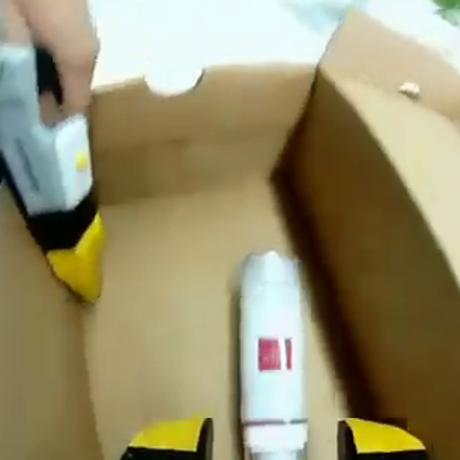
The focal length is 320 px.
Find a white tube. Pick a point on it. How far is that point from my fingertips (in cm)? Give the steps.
Where the fingertips would meet: pixel (287, 408), depth ≈ 12.8 cm
White tube: pixel (271, 296), depth ≈ 14.6 cm
Ahead = object depth - fingertip depth = 14.6 - 12.8 = 1.8 cm
Right of the fingertips ≈ -0.7 cm
Down from the fingertips ≈ -4.7 cm
Total distance = √(ahead² + right² + down²) = √(1.8² + (-0.7)² + (-4.7)²) = 5.1 cm
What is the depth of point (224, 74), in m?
0.132
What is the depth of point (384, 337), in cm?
13.4
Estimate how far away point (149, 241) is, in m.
0.189
